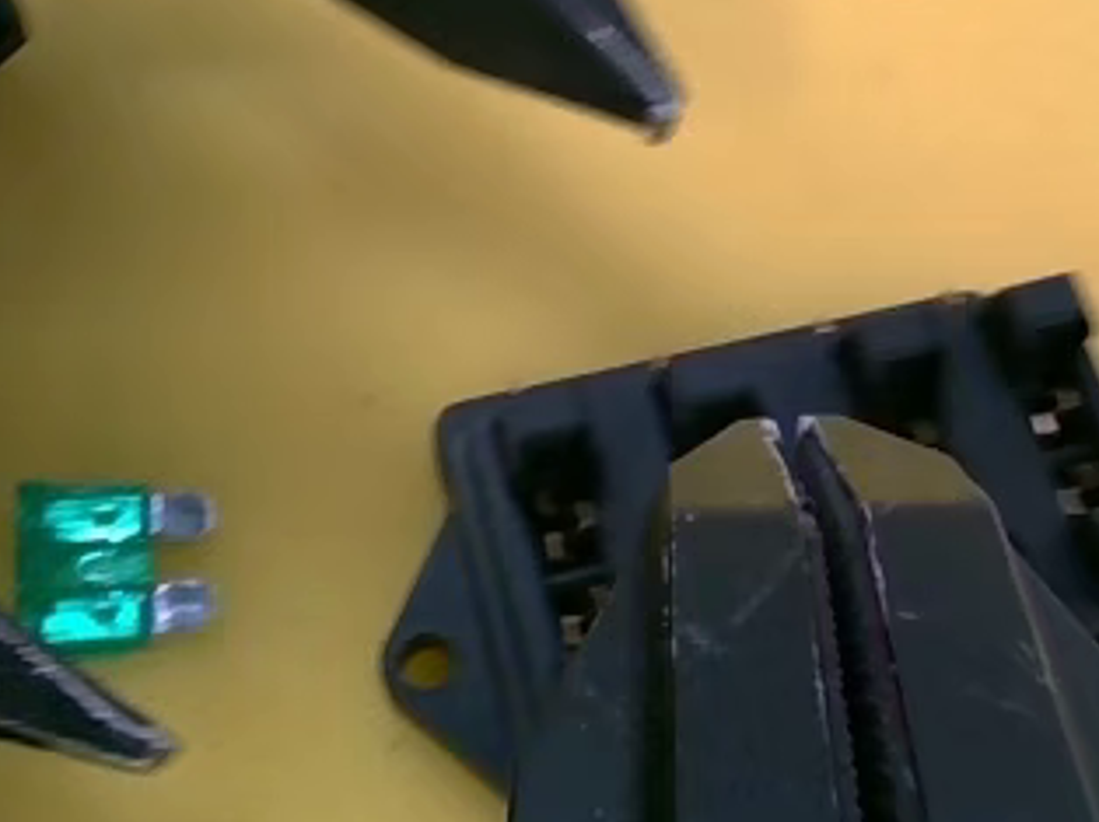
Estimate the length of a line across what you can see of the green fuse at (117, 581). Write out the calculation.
Actual size ≈ 1.7 cm
Endpoints: (117, 487), (117, 652)
Apparent size = 652 - 487 = 165 px
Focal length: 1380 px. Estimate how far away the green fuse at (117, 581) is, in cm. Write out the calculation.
Depth = focal length * actual size / apparent size = 1380 * 1.7 / 165 = 14.2 cm
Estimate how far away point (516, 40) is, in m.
0.144
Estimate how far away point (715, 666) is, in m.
0.067
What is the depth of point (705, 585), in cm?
7.2
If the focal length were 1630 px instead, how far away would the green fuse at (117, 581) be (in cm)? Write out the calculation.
Depth = focal length * actual size / apparent size = 1630 * 1.7 / 165 = 16.8 cm
